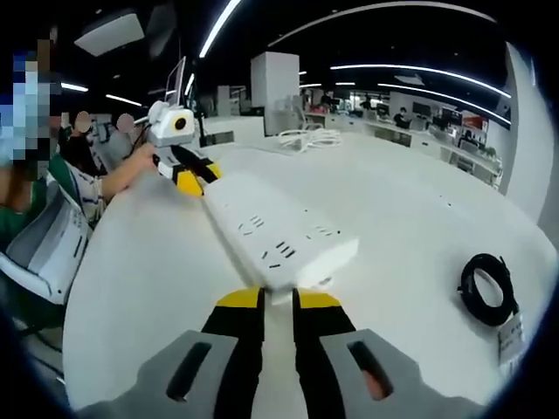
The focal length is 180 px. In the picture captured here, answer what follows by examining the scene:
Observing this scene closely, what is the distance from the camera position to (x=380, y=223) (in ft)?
0.72

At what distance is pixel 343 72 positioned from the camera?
400.6cm

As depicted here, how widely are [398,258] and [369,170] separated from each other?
0.963 ft

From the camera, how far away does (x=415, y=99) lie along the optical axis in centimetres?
308.7

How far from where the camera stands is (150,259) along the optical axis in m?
0.16

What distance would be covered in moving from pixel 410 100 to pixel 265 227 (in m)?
5.38

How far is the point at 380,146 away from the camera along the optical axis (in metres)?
0.70

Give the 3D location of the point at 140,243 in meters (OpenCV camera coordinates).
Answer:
(-0.170, 0.043, 0.179)

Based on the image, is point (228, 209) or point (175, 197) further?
point (175, 197)

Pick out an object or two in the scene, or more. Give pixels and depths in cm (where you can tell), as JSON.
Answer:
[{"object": "grey chair", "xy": [44, 249]}, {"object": "black coil", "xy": [487, 288]}, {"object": "strip", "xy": [271, 227], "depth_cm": 16.8}, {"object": "desk", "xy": [410, 227], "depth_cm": 20.8}, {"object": "seated person", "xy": [65, 175]}]

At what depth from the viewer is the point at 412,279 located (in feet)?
0.44

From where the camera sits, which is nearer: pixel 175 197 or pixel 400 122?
pixel 175 197

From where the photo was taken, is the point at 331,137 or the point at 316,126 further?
the point at 316,126

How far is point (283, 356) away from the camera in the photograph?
0.297 ft

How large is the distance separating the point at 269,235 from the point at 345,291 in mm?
82

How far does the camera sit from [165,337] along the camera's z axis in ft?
0.30

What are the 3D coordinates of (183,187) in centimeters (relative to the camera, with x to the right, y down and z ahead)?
(-13.7, -3.1, 24.3)

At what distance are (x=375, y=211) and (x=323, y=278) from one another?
163 millimetres
